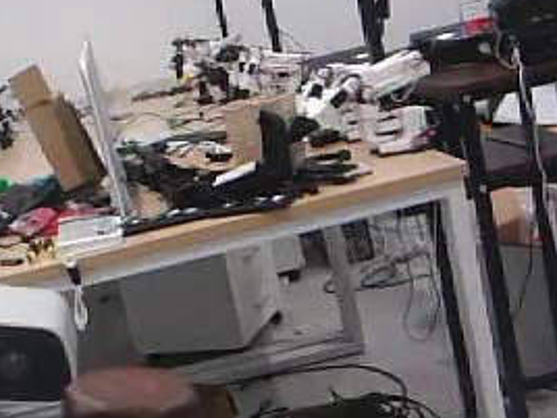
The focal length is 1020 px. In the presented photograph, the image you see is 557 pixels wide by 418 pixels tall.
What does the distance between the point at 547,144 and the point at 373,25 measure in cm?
44.1

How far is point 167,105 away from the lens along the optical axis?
370.3cm

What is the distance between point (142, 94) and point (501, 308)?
2897mm

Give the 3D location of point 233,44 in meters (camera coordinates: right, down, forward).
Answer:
(-0.159, -0.578, 3.610)

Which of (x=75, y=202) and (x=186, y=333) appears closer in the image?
(x=75, y=202)

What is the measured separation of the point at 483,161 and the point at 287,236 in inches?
18.52

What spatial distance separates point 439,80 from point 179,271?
1384 millimetres

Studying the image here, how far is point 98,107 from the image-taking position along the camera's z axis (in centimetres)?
205.6

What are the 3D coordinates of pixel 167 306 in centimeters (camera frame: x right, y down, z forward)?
(-35.9, 31.8, 327.9)

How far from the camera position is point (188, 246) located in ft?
5.840

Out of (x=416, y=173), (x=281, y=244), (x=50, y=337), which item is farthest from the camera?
(x=281, y=244)

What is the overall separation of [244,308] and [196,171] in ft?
3.980

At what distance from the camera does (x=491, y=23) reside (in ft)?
7.066

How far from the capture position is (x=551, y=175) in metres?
2.160

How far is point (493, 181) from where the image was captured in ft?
6.962

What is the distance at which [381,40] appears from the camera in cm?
213.8

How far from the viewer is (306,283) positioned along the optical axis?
371.6 centimetres

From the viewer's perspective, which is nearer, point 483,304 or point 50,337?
point 50,337

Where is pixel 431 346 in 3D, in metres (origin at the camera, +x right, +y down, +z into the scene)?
(0.434, 0.396, 3.012)

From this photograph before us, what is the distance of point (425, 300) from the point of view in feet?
11.017

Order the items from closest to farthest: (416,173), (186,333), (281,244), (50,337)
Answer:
(50,337) → (416,173) → (186,333) → (281,244)

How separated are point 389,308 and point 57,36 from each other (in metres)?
2.215
